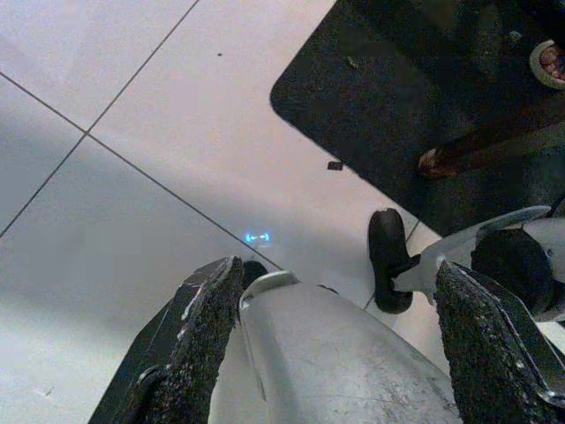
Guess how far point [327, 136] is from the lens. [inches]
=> 26.9
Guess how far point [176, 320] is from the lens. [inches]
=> 3.1
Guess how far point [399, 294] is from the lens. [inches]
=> 26.6
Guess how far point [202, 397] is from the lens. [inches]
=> 3.3
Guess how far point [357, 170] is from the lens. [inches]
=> 27.2
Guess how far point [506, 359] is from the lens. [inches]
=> 2.9
